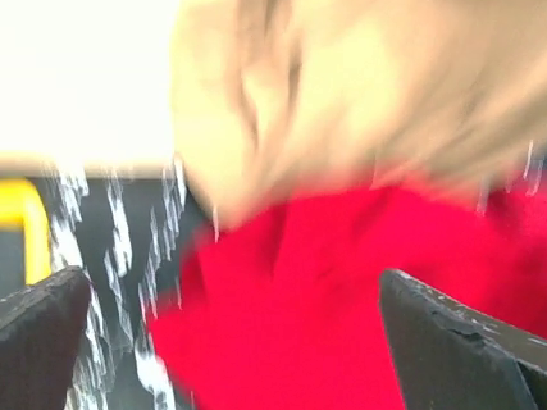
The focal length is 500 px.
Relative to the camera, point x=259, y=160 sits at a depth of 46.6 cm.
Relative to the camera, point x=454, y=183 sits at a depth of 41.7 cm.
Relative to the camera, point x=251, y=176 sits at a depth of 46.9 cm.
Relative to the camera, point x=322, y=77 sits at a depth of 45.3 cm.
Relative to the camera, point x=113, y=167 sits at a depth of 49.0 cm.
